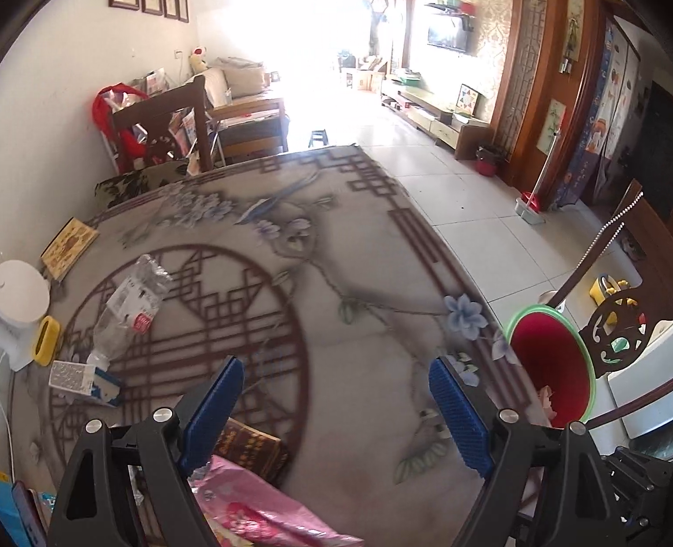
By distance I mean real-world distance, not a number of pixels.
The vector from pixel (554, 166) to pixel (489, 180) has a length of 65 cm.
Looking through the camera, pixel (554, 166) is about 142 cm away.
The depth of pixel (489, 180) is 200 cm.
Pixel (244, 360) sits 27 cm from the camera.
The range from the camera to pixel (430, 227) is 41 cm.
